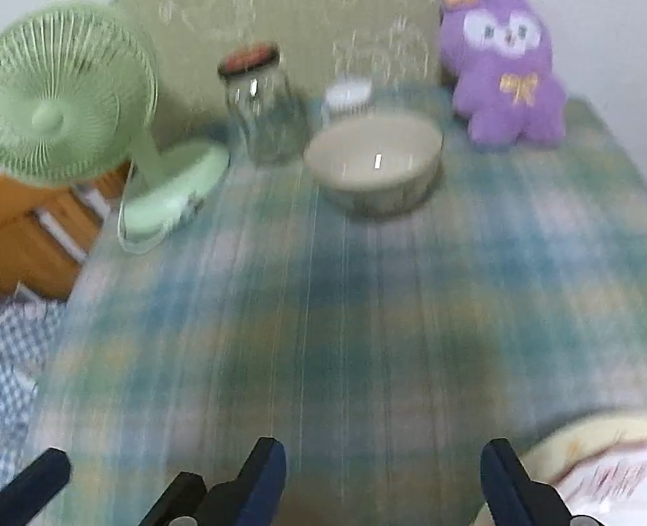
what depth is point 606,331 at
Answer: Close to 10.0 inches.
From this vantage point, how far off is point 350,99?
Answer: It's about 16.9 inches away.
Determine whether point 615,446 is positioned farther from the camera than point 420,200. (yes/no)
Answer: no
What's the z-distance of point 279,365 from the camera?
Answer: 12.3 inches from the camera.
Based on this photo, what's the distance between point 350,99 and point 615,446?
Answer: It's about 16.2 inches.
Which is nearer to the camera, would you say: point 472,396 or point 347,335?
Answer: Point 472,396 is closer.
